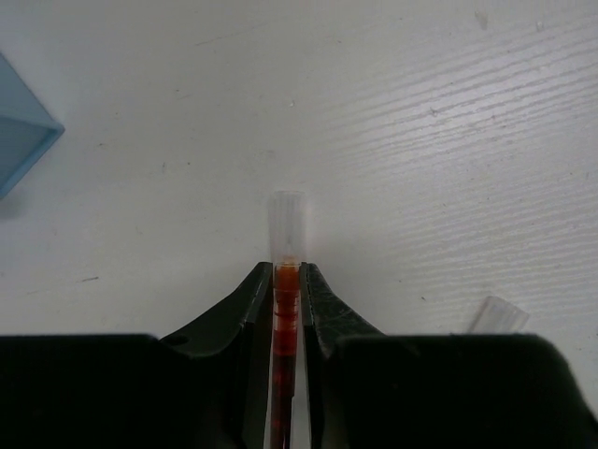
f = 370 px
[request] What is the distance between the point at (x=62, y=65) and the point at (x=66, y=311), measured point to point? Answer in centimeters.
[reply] I'd say 12.1 cm.
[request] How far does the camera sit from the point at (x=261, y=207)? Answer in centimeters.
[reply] I'd say 15.9 cm.
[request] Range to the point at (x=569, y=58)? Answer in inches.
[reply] About 5.2 in.
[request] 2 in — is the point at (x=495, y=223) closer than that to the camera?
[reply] No.
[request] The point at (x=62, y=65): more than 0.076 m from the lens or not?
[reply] Yes.
